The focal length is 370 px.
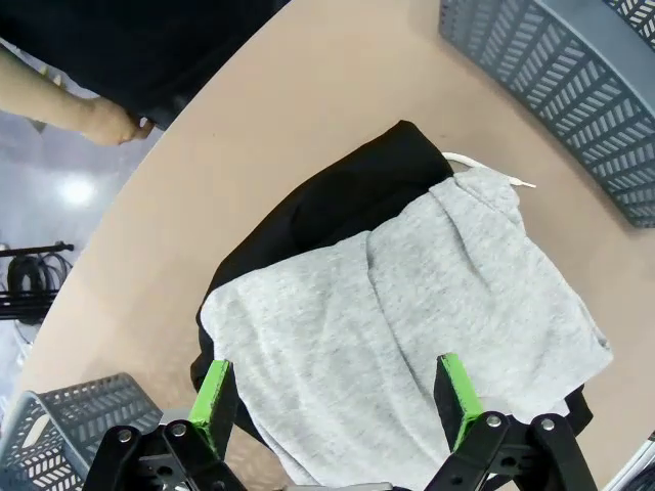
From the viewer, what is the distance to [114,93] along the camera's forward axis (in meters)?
0.385

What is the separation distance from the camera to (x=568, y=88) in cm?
20.9

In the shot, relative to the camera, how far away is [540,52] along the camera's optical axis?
202 millimetres

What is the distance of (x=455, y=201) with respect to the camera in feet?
0.491

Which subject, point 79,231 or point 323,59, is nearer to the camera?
point 323,59

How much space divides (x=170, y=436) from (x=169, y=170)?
0.953ft

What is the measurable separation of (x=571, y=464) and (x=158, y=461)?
108mm

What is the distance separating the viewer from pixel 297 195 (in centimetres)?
22.8

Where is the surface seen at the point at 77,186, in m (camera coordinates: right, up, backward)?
(-1.118, 0.268, -1.378)

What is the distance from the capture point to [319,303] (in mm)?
165

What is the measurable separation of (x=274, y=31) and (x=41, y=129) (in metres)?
1.873

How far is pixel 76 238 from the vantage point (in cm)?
136.9

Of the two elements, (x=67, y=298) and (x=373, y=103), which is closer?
(x=373, y=103)

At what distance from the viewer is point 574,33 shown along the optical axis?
0.518 feet

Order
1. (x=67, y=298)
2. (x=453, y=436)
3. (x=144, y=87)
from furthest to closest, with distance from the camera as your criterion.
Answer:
1. (x=144, y=87)
2. (x=67, y=298)
3. (x=453, y=436)

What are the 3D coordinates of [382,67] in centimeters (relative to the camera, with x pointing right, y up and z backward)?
(4.9, 16.0, -30.0)

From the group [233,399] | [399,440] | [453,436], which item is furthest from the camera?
[399,440]

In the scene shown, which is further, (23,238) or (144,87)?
(23,238)

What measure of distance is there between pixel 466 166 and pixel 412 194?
11.4 centimetres

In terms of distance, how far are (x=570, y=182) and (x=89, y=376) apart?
52.7 centimetres

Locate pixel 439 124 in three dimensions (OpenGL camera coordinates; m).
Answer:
(0.095, 0.103, -0.292)

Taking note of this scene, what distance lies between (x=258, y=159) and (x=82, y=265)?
23.0cm

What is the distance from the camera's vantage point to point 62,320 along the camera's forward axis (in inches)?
13.58
